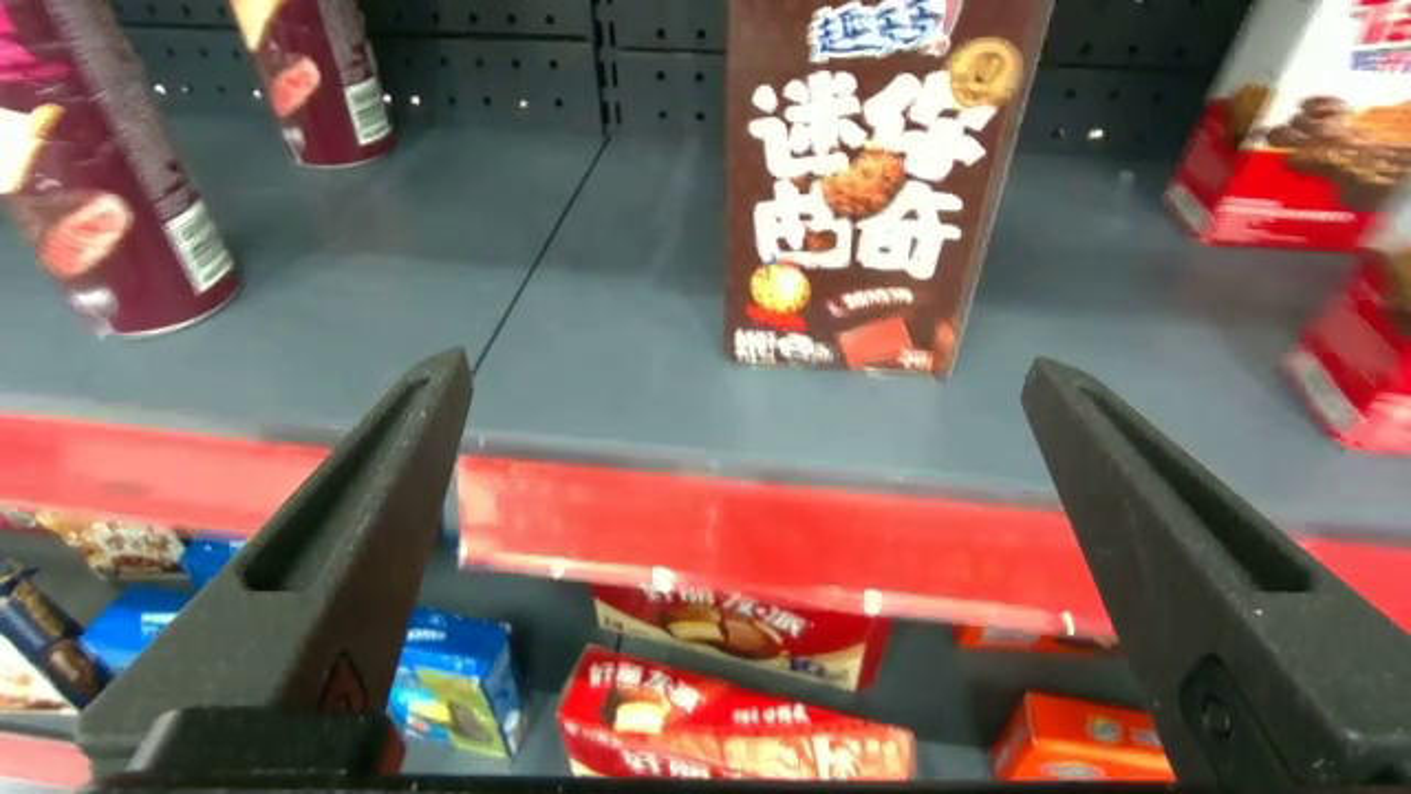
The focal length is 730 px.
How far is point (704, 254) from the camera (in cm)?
34.6
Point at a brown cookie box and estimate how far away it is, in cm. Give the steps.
Location: (871, 177)
Edges: (728, 183), (1002, 187)
Size in pixels = √((1002 − 728)² + (187 − 183)²) = 274 px
Actual size ≈ 8.5 cm
Depth = focal length × actual size ÷ size in pixels = 730 × 8.5 ÷ 274 = 22.6 cm
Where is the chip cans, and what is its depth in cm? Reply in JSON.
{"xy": [100, 188], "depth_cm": 26.8}
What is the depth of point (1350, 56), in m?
0.289
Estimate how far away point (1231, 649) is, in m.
0.075
